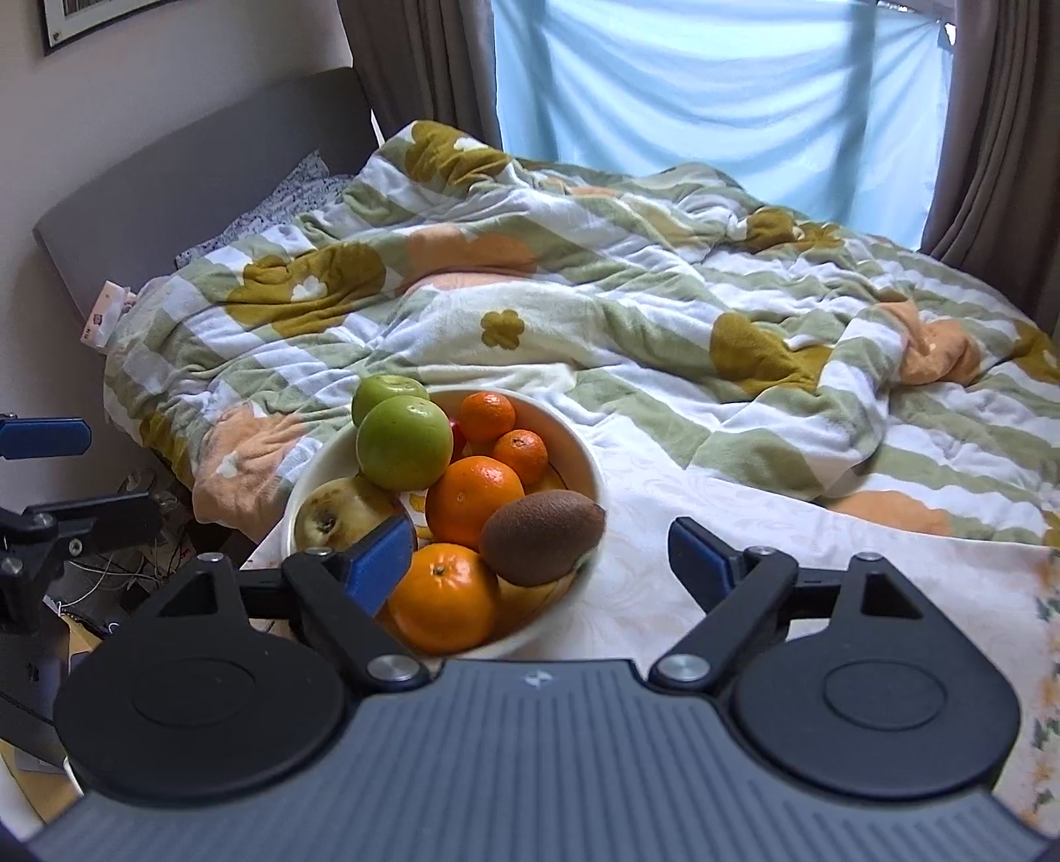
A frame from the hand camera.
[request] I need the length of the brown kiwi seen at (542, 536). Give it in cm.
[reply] Probably 6.2 cm.
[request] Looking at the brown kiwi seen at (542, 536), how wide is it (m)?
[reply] About 0.044 m, judging by the image.
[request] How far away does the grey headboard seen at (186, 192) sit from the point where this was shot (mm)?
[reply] Roughly 869 mm from the viewpoint.
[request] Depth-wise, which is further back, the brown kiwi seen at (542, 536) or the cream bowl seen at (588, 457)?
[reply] The cream bowl is more distant.
